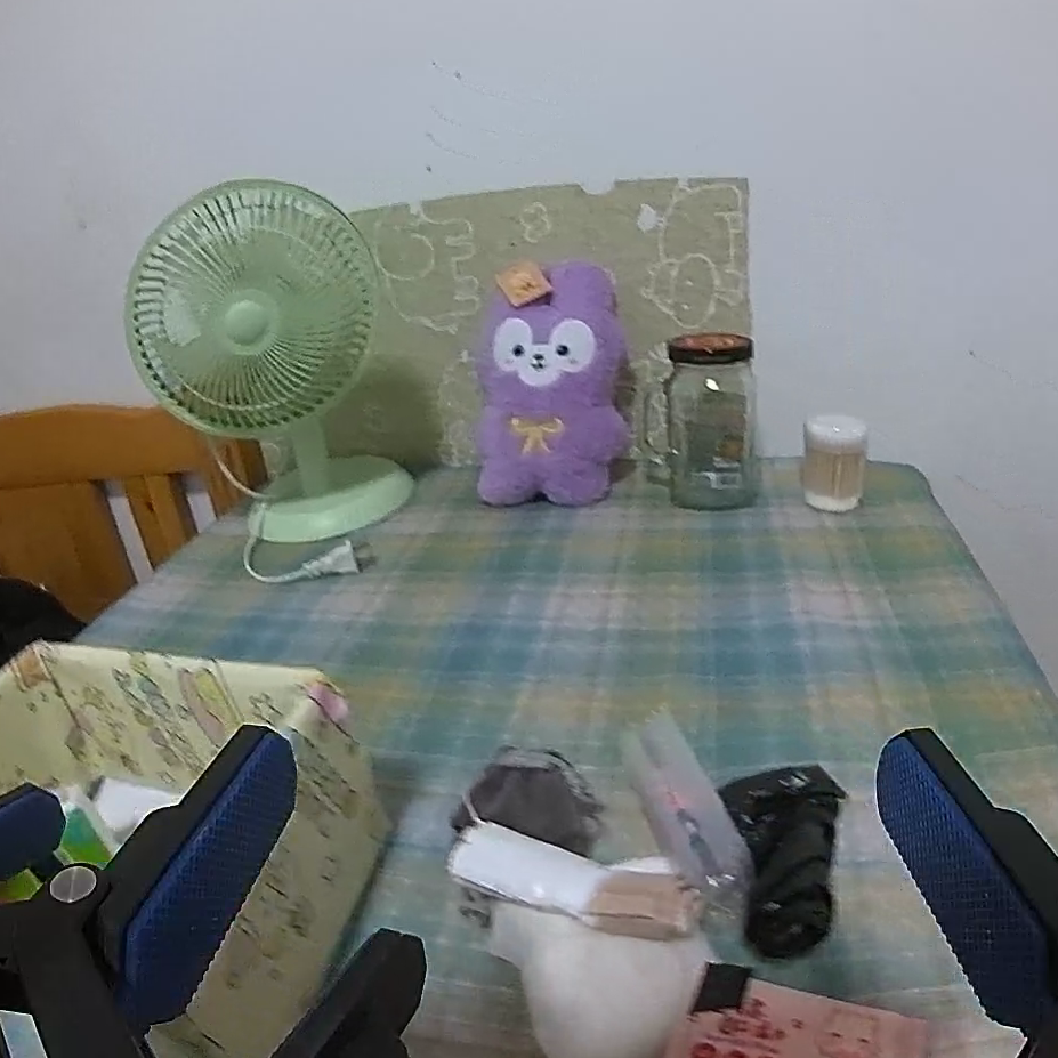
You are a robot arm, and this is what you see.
[request] Could the gripper sweep through the whole left half of the photo and hit the pink packet near x=790, y=1043? Format: JSON
[reply] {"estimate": "no"}
[request] Swiping on a touchscreen showing this image from the pink packet near x=790, y=1043 straight over to the purple plush, would the swipe go right or left? Format: JSON
[reply] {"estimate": "left"}
[request] A slot cut to match the width of the pink packet near x=790, y=1043 is used for the purple plush. Is the slot too wide or too narrow for it? Format: JSON
[reply] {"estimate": "too narrow"}
[request] Suppose a cable pulls the pink packet near x=790, y=1043 and the purple plush toward the lens at the same speed. Does the purple plush arrive first? Format: JSON
[reply] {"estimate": "no"}
[request] Of the statements the pink packet near x=790, y=1043 is nearer or the purple plush is nearer, regarding closeness to the lens, which one holds? Format: JSON
[reply] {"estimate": "the pink packet is nearer"}
[request] In pixel coordinates with the origin at the top-left and y increasing downward, which has the larger y value: the pink packet near x=790, y=1043 or the purple plush? Format: JSON
[reply] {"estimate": "the pink packet"}
